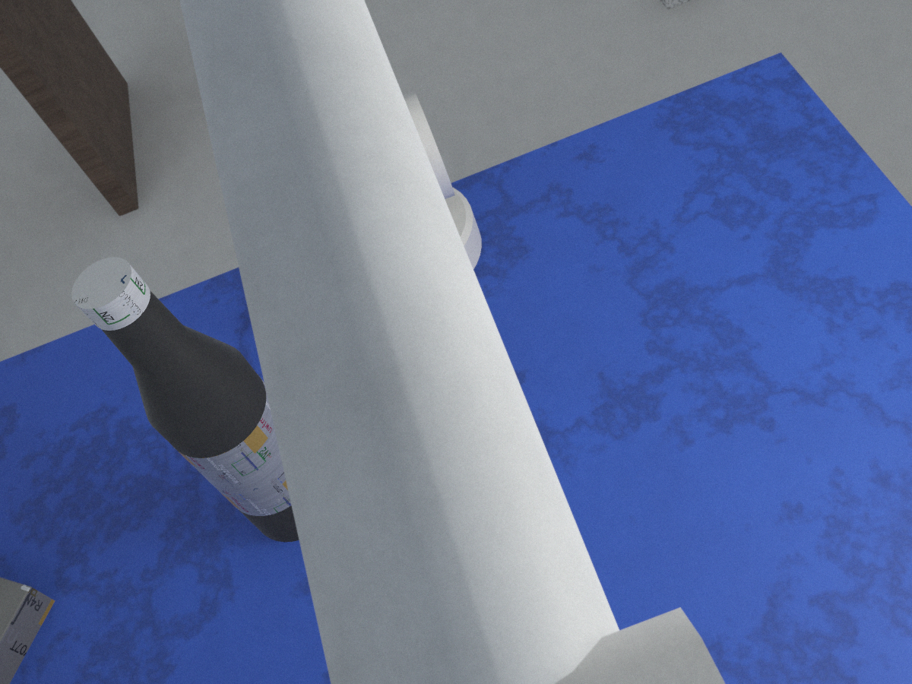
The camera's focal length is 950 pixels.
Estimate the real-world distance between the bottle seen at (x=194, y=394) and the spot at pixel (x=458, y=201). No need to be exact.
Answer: 275 mm
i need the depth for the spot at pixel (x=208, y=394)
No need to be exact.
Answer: 482 mm
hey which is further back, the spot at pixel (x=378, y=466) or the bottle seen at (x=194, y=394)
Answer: The bottle seen at (x=194, y=394)
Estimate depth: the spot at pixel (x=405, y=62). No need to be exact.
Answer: 1942 mm
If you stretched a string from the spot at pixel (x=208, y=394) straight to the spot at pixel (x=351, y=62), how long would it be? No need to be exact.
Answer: 272 mm
